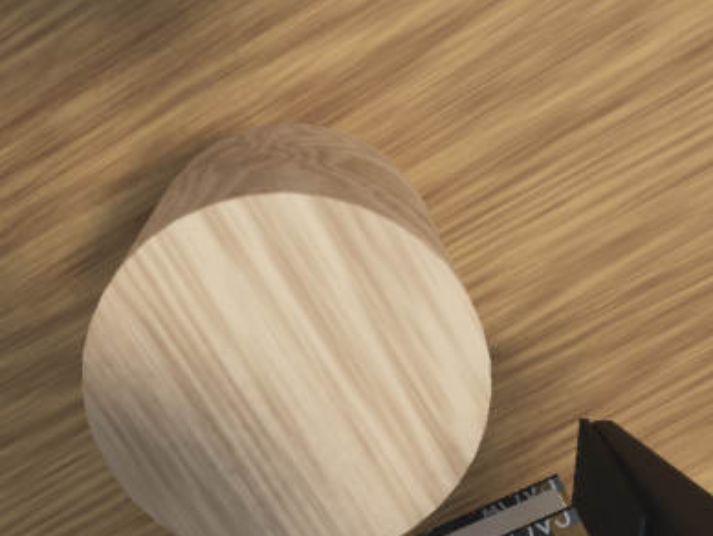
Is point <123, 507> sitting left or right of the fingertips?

left

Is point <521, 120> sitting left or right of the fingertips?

right

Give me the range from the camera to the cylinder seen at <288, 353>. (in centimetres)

11.5 cm

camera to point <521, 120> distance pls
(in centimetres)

15.5 cm

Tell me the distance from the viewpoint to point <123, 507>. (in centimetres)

17.8 cm

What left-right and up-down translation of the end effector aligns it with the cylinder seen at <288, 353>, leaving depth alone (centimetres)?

0.1 cm right and 2.3 cm up

